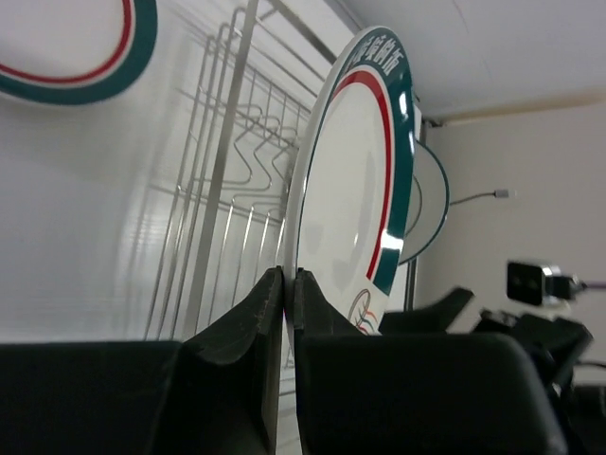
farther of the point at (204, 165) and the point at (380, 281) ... The point at (204, 165)
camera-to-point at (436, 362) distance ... 1.3 in
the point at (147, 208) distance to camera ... 14.5 in
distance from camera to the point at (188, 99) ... 15.8 in
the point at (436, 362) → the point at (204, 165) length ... 16.4 in
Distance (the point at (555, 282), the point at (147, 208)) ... 15.6 in
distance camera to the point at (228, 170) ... 17.6 in
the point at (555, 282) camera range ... 13.4 in
